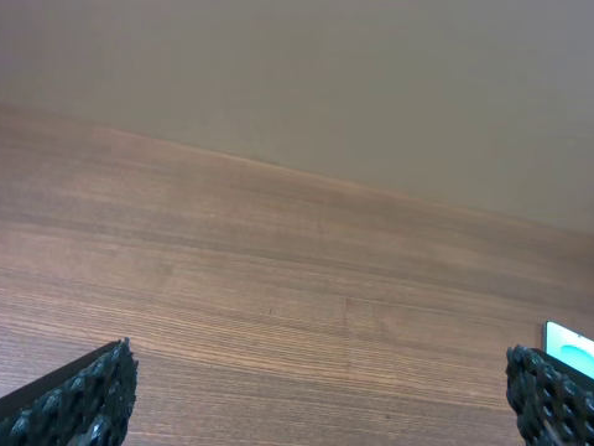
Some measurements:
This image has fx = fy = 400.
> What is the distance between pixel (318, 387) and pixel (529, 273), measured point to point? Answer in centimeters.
35.9 centimeters
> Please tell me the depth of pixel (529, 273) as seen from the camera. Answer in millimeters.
500 millimeters
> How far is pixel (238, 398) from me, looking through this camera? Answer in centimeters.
27.4 centimeters
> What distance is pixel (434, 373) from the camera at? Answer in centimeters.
32.5 centimeters
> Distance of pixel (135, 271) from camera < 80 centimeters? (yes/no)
yes
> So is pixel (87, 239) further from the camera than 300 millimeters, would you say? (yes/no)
yes
